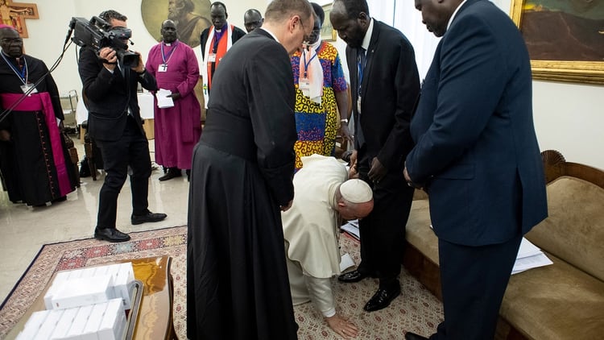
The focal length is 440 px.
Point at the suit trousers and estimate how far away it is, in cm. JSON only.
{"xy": [383, 225], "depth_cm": 285.5}
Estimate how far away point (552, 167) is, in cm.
279.1
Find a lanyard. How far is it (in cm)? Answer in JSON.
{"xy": [361, 65], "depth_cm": 277.8}
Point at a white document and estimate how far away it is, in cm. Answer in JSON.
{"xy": [529, 258], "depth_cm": 260.7}
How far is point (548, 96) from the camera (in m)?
2.845
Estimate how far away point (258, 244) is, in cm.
224.4
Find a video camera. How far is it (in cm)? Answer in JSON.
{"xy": [104, 38], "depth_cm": 316.9}
